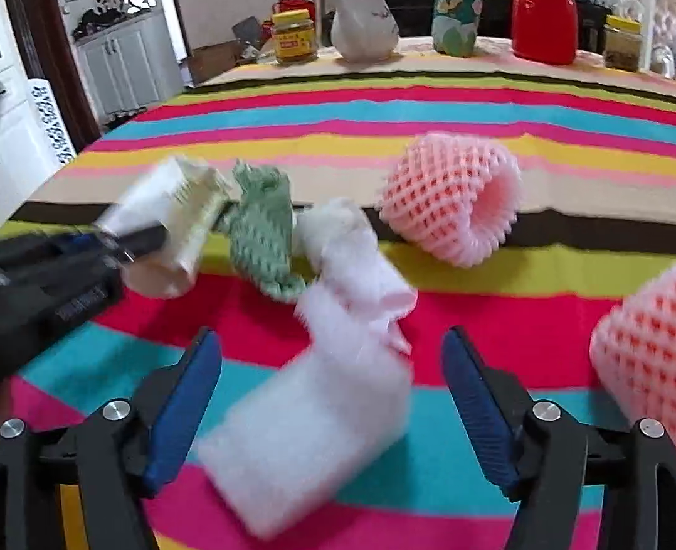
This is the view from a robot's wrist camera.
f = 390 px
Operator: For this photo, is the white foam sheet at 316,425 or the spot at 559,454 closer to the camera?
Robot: the spot at 559,454
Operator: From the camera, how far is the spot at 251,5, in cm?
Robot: 316.7 cm
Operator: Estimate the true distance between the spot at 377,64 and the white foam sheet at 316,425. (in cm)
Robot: 64.0 cm
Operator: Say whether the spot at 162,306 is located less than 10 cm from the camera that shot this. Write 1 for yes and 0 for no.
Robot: 0
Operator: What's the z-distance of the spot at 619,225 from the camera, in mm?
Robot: 246 mm
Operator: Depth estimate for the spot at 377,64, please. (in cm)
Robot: 61.2 cm
